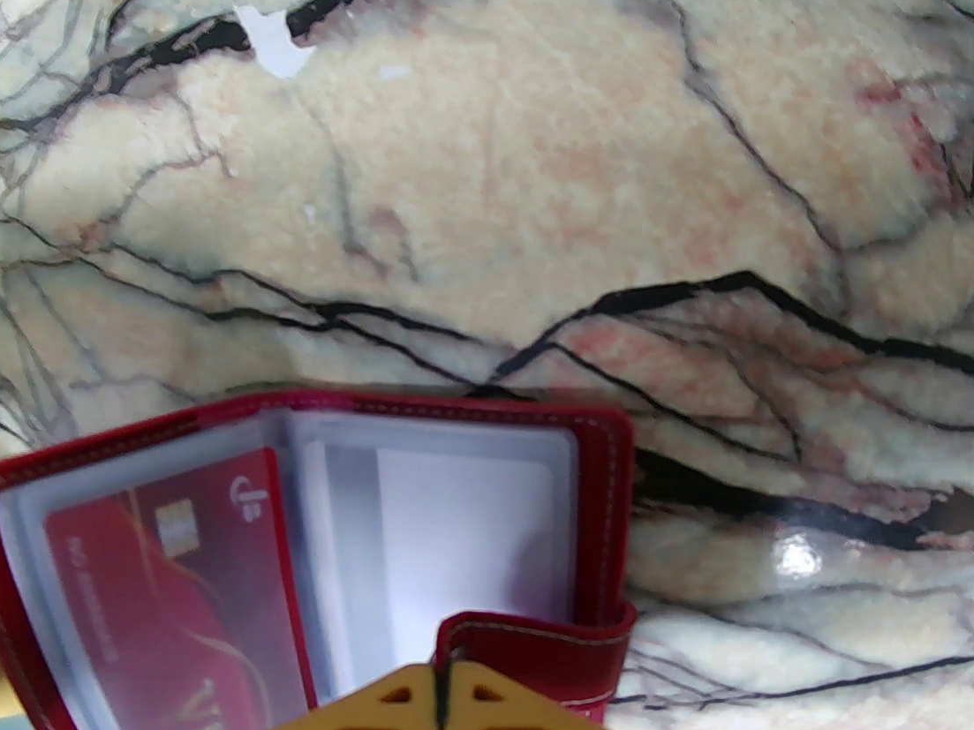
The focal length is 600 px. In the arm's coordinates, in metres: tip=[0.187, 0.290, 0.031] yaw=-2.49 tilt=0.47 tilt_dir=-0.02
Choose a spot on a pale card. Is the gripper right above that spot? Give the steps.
Pale card: at (464, 526)
Spot straight below the gripper: (470, 625)
Offset right in the picture: about -0.008 m
Offset up in the picture: about 0.009 m
Picture right, in the arm's axes = (cos(yaw), sin(yaw)) = (cos(-2.49), sin(-2.49)) = (-0.795, -0.606)
Picture up, in the arm's axes = (-sin(yaw), cos(yaw)) = (0.606, -0.795)
Move = offset right * picture right + offset up * picture up = -0.008 * (-0.795, -0.606) + 0.009 * (0.606, -0.795) = (0.012, -0.002) m
New position = tip + move = (0.187, 0.290) + (0.012, -0.002) = (0.199, 0.288) m
Distance to move = sqrt(0.012^2 + (-0.002)^2) = 0.012 m
Lined up (within 0.02 m)? 0.012 < 0.02, so yes
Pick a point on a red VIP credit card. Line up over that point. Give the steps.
Red VIP credit card: at (174, 598)
Spot straight below the gripper: (470, 625)
Offset right in the picture: about -0.057 m
Offset up in the picture: about -0.003 m
Picture right, in the arm's axes = (cos(yaw), sin(yaw)) = (cos(-2.49), sin(-2.49)) = (-0.795, -0.606)
Picture up, in the arm's axes = (-sin(yaw), cos(yaw)) = (0.606, -0.795)
Move = offset right * picture right + offset up * picture up = -0.057 * (-0.795, -0.606) + (-0.003) * (0.606, -0.795) = (0.043, 0.037) m
New position = tip + move = (0.187, 0.290) + (0.043, 0.037) = (0.230, 0.327) m
Distance to move = sqrt(0.043^2 + 0.037^2) = 0.057 m
Lined up to begin with (within 0.02 m)? 0.057 >= 0.02, so no
